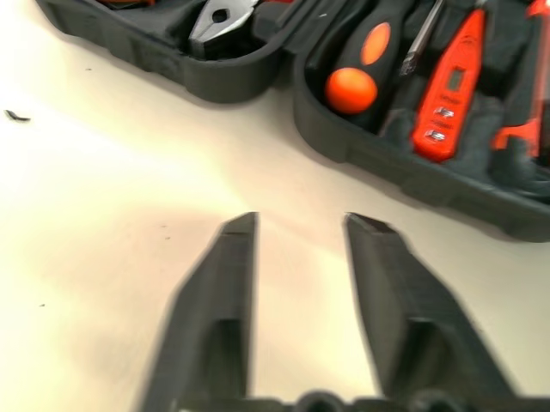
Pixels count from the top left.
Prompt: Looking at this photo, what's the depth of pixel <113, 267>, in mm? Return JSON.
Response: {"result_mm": 125}

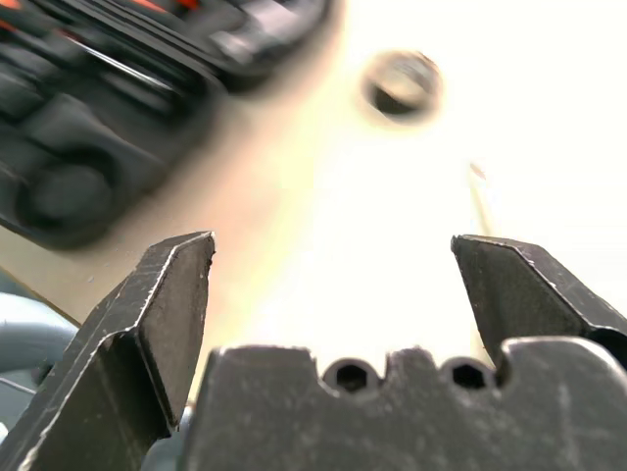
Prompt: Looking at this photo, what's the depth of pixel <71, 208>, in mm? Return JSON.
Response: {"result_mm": 197}

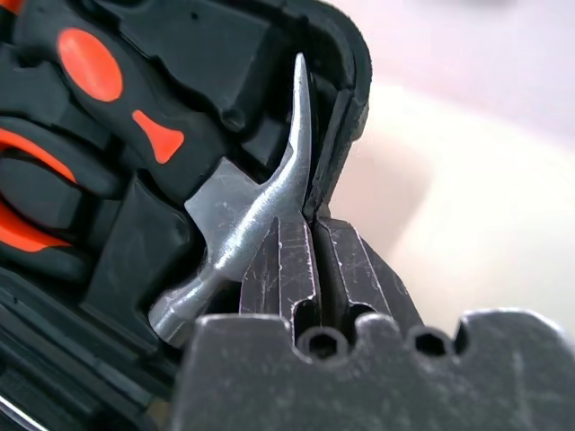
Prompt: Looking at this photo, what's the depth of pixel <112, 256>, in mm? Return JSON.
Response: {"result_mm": 103}

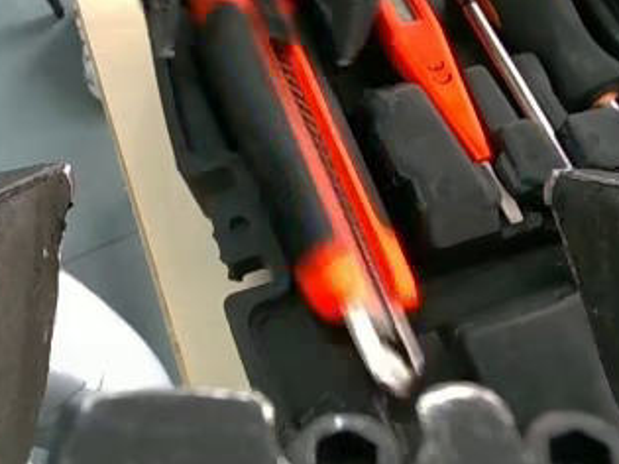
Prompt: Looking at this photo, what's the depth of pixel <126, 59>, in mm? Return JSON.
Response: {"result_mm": 256}

